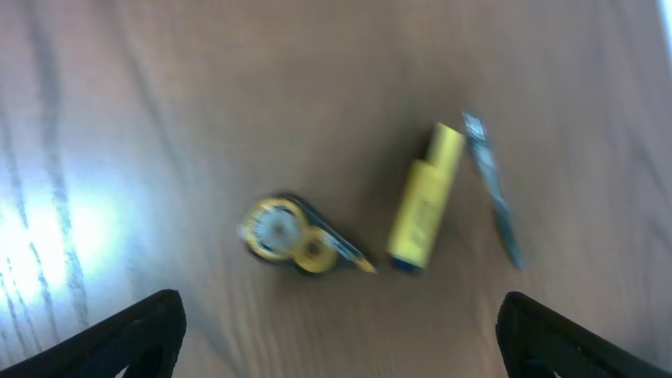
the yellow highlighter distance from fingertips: 18.9 cm.
